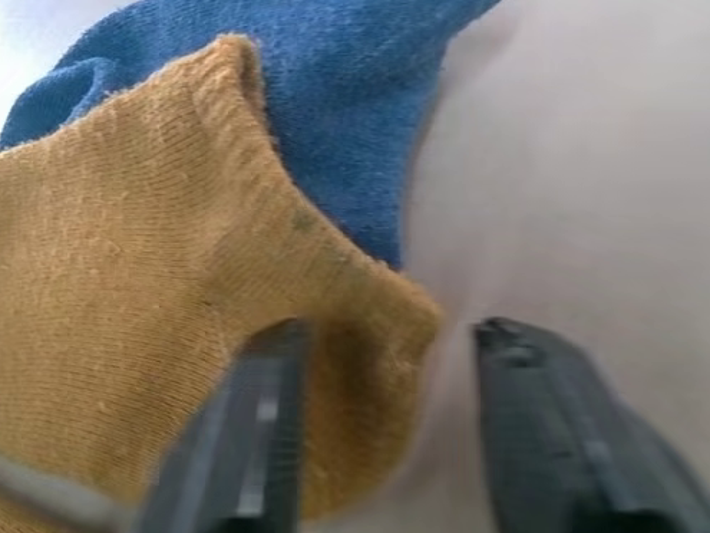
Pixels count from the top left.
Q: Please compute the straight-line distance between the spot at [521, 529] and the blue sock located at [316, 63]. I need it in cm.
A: about 9.2 cm
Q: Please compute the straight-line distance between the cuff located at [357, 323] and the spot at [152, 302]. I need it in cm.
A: about 4.1 cm
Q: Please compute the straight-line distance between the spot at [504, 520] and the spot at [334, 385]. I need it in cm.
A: about 3.4 cm
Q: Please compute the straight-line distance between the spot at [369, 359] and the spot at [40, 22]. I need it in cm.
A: about 25.6 cm
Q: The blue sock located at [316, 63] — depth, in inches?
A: about 4.6 in
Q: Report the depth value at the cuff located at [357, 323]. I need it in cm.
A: about 9.5 cm
